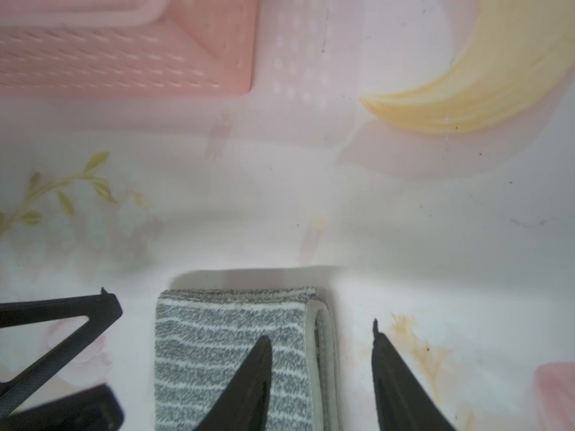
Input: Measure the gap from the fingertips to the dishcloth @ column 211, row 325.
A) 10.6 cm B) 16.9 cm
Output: A
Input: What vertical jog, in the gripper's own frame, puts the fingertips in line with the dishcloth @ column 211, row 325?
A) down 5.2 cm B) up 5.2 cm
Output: A
